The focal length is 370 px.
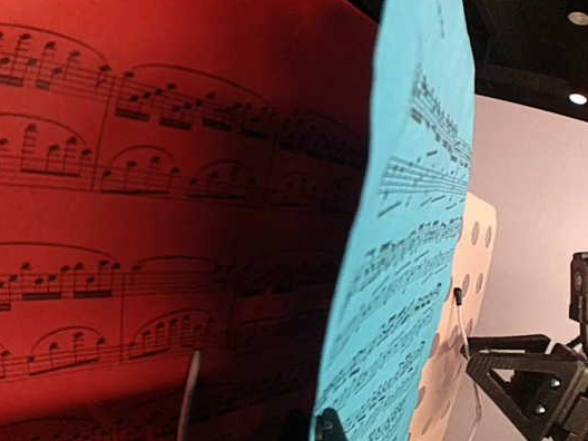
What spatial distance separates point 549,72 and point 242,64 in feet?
11.72

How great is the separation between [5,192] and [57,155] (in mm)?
14

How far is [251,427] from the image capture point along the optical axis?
0.412 feet

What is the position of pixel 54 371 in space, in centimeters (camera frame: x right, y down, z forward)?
(-5.9, 3.6, 7.4)

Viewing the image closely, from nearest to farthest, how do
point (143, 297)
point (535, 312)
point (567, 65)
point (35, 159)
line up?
point (35, 159), point (143, 297), point (535, 312), point (567, 65)

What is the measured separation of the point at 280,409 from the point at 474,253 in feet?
0.71

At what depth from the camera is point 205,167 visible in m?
0.10

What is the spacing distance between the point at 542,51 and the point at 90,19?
331.7 centimetres

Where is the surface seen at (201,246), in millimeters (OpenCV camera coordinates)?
(-25, 7, 100)

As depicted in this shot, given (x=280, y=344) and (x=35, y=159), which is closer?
(x=35, y=159)

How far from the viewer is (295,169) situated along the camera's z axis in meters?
0.12

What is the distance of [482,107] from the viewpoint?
26.10 inches

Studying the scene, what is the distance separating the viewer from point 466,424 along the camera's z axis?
24.60 inches

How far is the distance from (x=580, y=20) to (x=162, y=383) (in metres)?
2.53

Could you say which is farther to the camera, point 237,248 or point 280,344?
point 280,344

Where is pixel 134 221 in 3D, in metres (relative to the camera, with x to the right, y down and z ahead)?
(-0.038, 0.000, 0.085)

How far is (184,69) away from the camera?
0.277ft

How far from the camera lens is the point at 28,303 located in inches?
2.69

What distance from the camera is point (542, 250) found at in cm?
57.4

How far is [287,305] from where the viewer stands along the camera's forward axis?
12.8cm

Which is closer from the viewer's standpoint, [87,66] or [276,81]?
[87,66]

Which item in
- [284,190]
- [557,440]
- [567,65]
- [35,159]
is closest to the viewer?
[35,159]

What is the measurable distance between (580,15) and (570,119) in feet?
5.78
